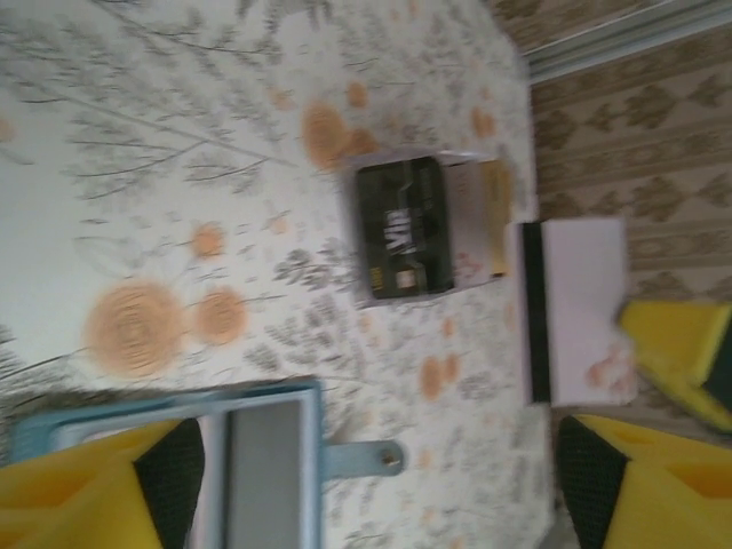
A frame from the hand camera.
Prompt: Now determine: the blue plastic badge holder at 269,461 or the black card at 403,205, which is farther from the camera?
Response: The black card

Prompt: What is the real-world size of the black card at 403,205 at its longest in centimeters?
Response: 9.0 centimetres

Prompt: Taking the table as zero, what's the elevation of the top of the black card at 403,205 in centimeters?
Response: 5.7 centimetres

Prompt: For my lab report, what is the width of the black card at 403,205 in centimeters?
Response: 6.0 centimetres

